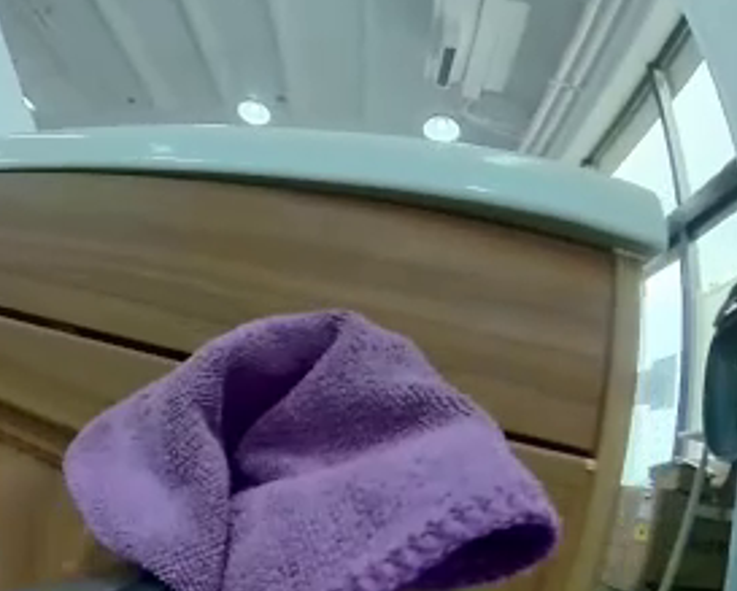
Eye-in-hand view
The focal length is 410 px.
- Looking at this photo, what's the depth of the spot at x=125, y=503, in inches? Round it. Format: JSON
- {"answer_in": 3}
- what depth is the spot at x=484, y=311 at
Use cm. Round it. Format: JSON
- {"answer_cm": 14}
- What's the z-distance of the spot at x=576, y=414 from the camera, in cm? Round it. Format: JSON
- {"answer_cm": 13}
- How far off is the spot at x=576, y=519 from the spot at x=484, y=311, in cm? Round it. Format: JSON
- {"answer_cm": 7}
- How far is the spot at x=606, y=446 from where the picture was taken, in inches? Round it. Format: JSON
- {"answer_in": 5}
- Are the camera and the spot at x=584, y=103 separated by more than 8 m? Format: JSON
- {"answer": false}
